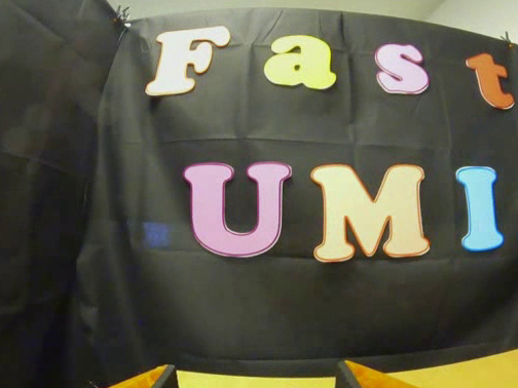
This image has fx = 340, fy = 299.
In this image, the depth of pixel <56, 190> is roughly 76 cm.
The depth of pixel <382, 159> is 86 cm.
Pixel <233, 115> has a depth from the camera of 94 cm.
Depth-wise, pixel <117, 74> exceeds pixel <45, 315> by 37 cm.
